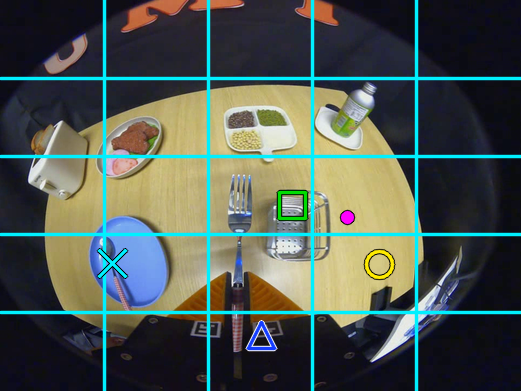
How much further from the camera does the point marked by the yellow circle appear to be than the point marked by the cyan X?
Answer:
I'd say 5.5 cm.
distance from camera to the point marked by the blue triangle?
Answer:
About 5.4 cm from the camera.
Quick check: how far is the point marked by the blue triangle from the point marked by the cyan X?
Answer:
I get 38.3 cm.
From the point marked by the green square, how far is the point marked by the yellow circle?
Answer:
About 27.1 cm, straight-line.
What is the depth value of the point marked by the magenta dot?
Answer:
About 34.2 cm from the camera.
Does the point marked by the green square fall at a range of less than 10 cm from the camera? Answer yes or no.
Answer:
No.
